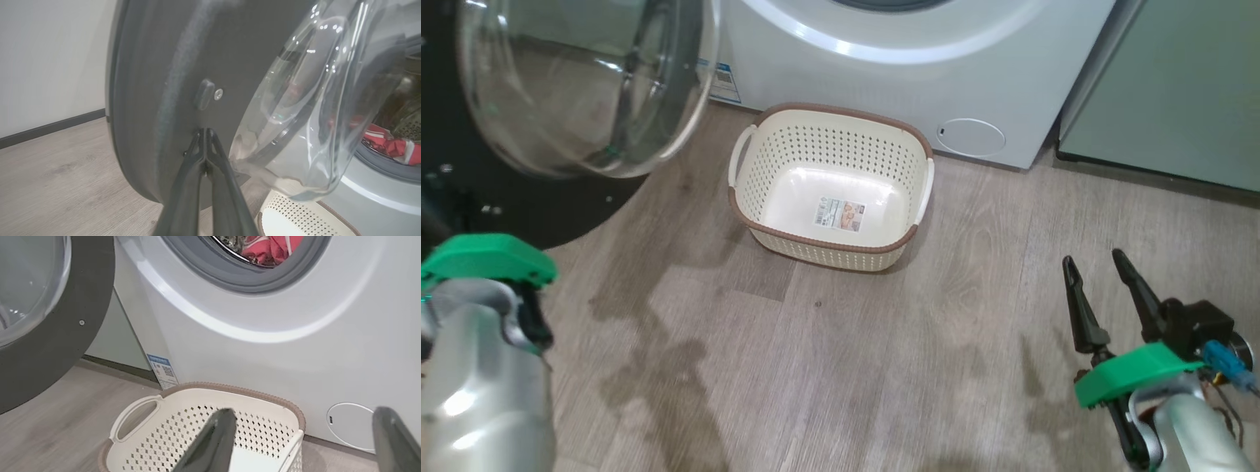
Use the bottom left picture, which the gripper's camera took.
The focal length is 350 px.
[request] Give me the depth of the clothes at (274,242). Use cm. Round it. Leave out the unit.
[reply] 60
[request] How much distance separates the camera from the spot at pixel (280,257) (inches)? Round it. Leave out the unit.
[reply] 24
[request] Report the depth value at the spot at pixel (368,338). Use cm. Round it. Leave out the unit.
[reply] 47
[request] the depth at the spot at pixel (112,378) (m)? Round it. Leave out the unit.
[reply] 1.15
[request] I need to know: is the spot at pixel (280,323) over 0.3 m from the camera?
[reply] Yes
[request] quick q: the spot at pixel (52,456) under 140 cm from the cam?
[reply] Yes
